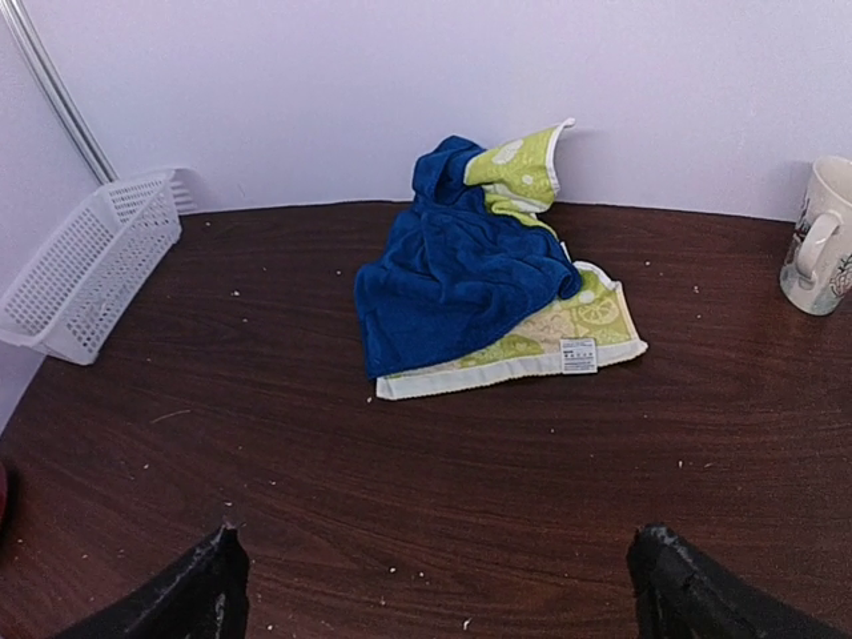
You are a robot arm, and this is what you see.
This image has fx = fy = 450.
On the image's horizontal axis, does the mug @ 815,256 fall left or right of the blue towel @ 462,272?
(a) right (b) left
a
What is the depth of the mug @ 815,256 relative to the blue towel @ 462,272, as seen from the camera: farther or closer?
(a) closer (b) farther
a
